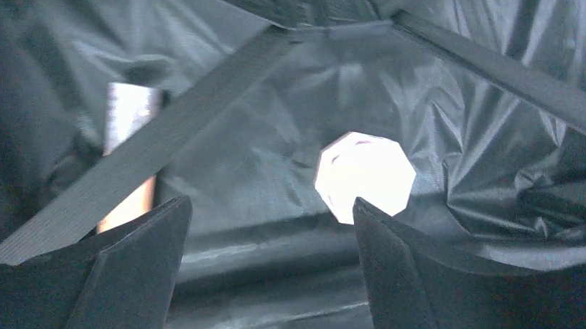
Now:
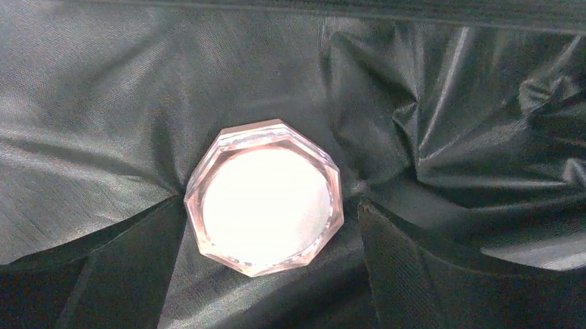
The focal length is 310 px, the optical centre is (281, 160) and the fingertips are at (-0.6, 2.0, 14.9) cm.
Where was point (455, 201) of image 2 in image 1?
[464, 224]
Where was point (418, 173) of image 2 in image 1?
[447, 199]
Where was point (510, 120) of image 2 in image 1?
[507, 188]
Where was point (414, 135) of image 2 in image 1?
[452, 176]
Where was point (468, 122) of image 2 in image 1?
[483, 179]
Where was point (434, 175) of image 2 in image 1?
[456, 205]
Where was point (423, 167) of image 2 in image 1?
[451, 197]
